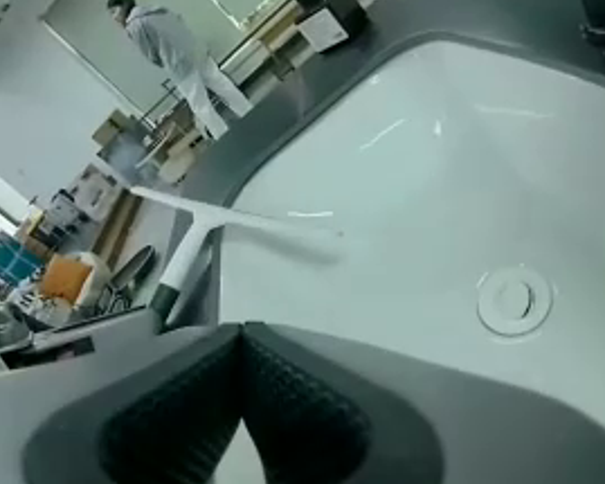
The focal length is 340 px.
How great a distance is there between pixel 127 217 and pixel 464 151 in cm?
397.3

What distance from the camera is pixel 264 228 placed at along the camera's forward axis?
34.1cm

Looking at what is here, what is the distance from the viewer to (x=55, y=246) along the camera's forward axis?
4518mm

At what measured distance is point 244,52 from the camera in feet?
11.98

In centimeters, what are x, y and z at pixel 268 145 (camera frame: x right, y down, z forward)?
(-3.8, -11.2, 38.3)

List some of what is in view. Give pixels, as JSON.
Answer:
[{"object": "drain", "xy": [513, 302]}]

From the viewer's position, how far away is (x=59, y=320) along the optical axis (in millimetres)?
2070

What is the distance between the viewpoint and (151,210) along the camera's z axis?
11.197 feet

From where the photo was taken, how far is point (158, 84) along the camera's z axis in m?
3.76

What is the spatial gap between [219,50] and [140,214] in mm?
2270

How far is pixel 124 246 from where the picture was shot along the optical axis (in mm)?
3276

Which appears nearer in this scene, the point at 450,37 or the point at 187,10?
the point at 450,37

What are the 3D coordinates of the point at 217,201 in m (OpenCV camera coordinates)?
(-0.101, -0.046, 0.394)

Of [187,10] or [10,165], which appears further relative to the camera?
[10,165]

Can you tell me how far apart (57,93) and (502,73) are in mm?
4901

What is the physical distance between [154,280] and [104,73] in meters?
3.02

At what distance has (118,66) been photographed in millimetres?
3478

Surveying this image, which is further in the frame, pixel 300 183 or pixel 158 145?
pixel 158 145
